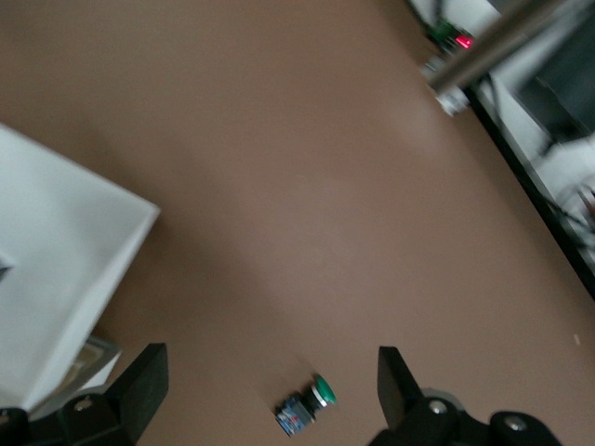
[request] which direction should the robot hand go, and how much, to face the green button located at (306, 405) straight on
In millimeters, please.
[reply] right 22, down 214
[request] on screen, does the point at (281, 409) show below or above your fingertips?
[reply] below
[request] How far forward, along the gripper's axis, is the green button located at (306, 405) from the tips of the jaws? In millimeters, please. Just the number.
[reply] 286
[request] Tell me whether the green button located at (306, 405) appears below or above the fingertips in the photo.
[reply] below
